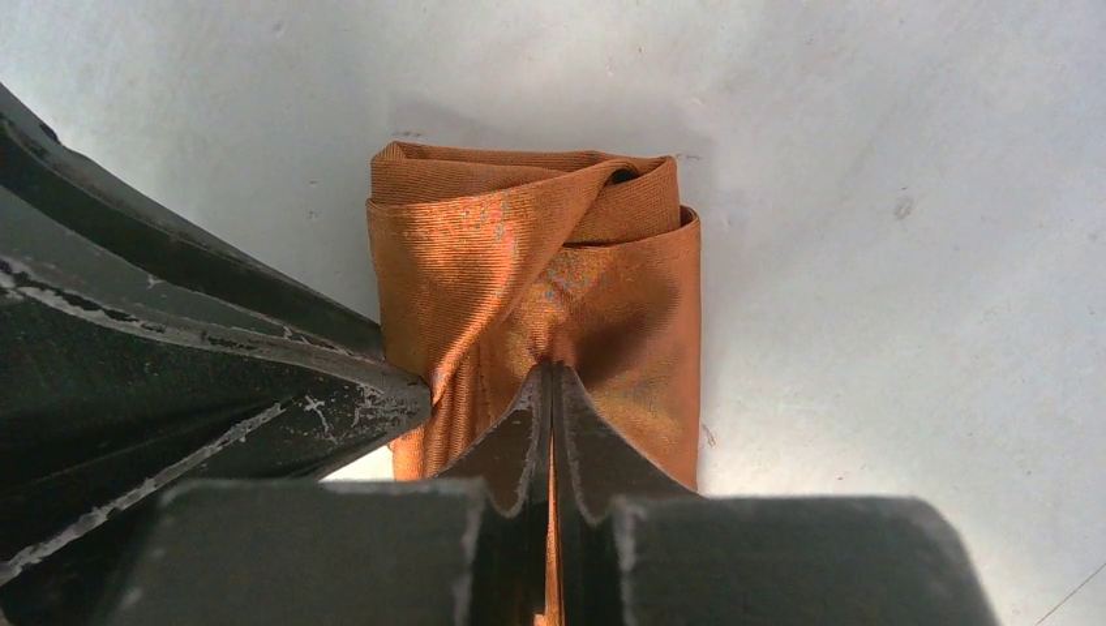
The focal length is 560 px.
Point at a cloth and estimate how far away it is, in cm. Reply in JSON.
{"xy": [535, 244], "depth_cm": 11.9}
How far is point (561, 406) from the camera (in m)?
0.114
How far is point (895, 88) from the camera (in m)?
0.133
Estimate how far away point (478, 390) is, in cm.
13.9
